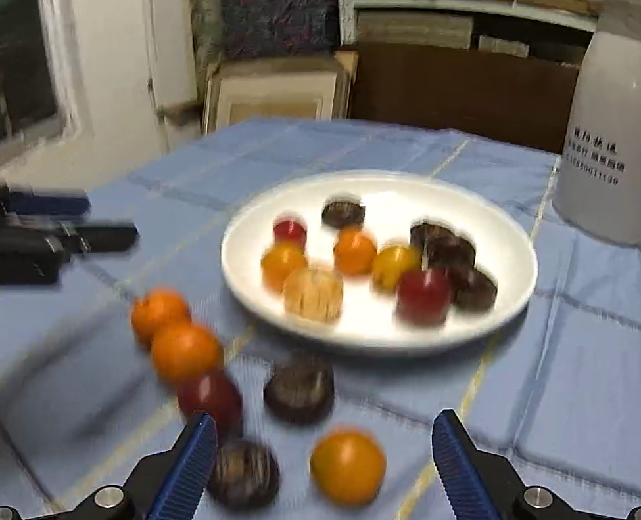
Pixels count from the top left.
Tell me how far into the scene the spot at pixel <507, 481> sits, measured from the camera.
Approx. 3.0 in.
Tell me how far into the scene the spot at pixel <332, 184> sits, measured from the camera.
Approx. 16.7 in.
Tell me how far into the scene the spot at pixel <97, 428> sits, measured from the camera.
Approx. 8.5 in.
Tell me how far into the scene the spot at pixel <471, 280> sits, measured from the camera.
Approx. 10.4 in.
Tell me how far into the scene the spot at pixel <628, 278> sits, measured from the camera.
Approx. 12.5 in.
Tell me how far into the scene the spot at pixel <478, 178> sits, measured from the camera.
Approx. 20.3 in.
